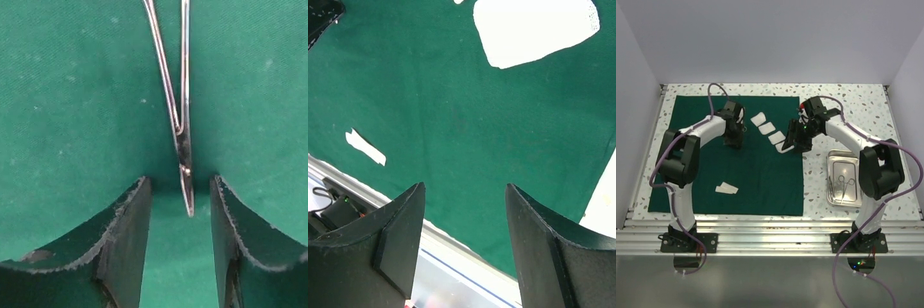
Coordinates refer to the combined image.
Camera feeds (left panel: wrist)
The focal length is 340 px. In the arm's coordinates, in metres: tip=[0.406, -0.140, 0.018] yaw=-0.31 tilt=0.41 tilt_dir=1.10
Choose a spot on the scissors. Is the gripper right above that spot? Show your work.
Scissors: pixel (181, 131)
Where the gripper would land: (180, 180)
Offset right in the image ≈ 0.001 m
Offset up in the image ≈ 0.024 m
Image right, in the arm's axes = (cos(yaw), sin(yaw)) = (cos(-0.31), sin(-0.31)) = (0.952, -0.305)
Image up, in the arm's axes = (-sin(yaw), cos(yaw)) = (0.305, 0.952)
Move = offset right × image right + offset up × image up = 0.001 × (0.952, -0.305) + 0.024 × (0.305, 0.952) = (0.008, 0.023) m
New position = tip + move = (0.406, -0.140) + (0.008, 0.023) = (0.414, -0.117) m
Length of the move = √(0.008² + 0.023²) = 0.024 m
Lined up (within 0.02 m)? 0.024 ≥ 0.02, so no
